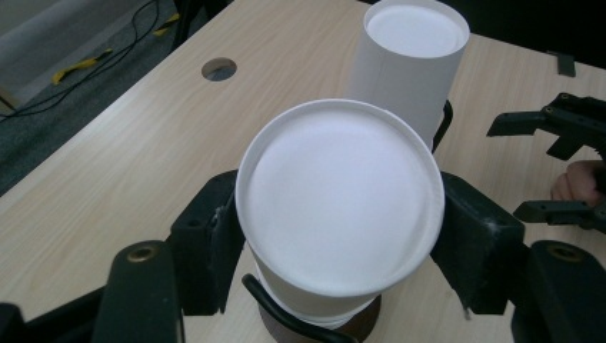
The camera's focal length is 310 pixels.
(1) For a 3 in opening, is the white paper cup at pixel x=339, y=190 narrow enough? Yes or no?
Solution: yes
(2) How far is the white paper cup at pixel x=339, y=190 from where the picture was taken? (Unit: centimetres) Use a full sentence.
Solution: The range from the camera to the white paper cup at pixel x=339, y=190 is 8.3 cm.
